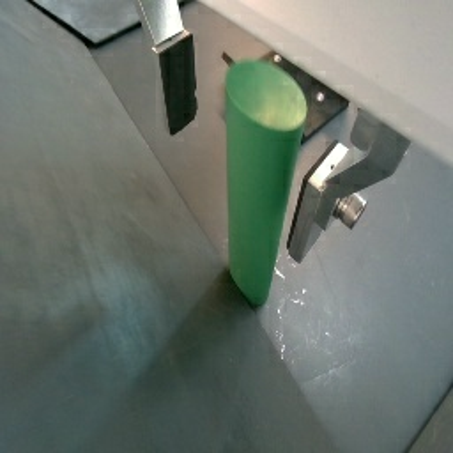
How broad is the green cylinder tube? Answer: 3.3 cm
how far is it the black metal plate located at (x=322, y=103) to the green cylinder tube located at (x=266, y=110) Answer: 24.9 cm
